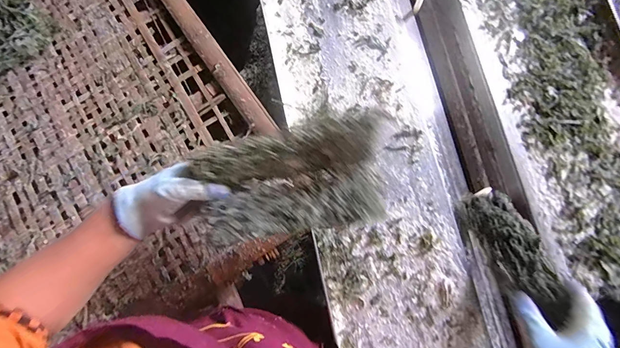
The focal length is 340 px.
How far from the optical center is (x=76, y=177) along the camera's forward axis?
504mm

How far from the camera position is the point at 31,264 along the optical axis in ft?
1.165

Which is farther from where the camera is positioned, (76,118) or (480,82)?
(480,82)

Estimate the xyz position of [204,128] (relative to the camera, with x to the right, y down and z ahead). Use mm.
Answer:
(-166, -71, 523)

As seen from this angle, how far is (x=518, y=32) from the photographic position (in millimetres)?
591

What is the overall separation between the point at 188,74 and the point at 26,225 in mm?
339

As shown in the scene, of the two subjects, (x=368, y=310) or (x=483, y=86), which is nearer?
(x=368, y=310)

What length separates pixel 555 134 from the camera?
555mm

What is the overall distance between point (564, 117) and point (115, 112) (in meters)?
0.709

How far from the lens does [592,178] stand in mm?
547

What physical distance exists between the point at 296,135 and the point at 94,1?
19.00 inches

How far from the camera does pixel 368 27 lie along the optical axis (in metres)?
0.595

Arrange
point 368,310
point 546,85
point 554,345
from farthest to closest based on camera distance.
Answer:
point 546,85
point 368,310
point 554,345

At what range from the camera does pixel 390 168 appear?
548mm

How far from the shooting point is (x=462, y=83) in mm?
612

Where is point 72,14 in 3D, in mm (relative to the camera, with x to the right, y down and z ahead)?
(-419, -280, 579)

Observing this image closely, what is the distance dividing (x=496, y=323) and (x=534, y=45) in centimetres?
45.2

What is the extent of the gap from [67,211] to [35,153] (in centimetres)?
11.8

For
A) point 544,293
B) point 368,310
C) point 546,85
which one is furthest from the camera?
point 546,85

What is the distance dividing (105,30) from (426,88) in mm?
563

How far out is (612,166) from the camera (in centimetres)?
55.3

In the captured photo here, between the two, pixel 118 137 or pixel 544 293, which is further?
pixel 118 137

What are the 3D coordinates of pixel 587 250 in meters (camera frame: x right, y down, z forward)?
(0.404, 0.113, 0.521)
